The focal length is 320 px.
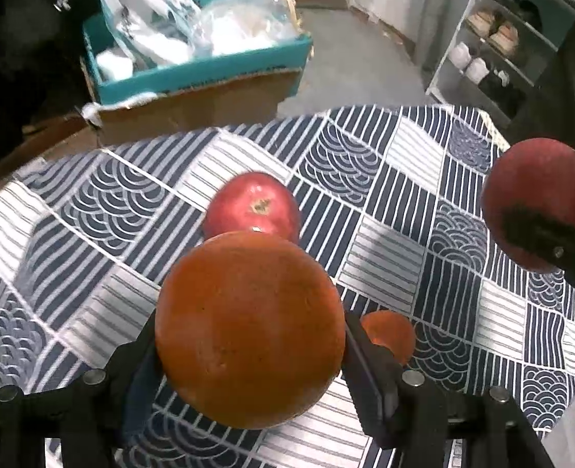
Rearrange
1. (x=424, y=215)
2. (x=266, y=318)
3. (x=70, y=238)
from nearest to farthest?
(x=266, y=318) → (x=70, y=238) → (x=424, y=215)

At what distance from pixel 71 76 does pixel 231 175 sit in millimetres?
497

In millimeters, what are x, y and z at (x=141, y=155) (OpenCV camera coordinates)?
(-122, -66, 242)

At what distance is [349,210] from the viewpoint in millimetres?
285

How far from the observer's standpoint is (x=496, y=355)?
23.9 centimetres

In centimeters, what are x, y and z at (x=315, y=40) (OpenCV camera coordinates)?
(14.7, -85.0, 121.5)

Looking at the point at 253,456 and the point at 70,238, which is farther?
the point at 70,238

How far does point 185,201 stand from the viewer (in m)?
0.243

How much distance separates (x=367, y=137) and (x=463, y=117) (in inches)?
7.27

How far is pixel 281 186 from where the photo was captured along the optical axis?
8.33 inches

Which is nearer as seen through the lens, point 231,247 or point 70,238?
point 231,247

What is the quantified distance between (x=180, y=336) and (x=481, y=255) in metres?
0.316

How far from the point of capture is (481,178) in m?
0.345

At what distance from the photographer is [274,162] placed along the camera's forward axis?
0.275 m

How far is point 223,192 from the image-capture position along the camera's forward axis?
20.2cm

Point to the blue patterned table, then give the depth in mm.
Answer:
(435, 194), 321 mm

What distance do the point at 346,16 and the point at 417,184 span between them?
163.7 cm

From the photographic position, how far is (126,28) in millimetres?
358
